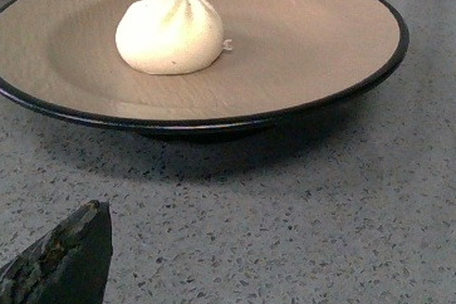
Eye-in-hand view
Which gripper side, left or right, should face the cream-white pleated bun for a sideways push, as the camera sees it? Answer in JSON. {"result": "left"}
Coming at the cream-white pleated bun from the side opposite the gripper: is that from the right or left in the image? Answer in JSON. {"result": "left"}
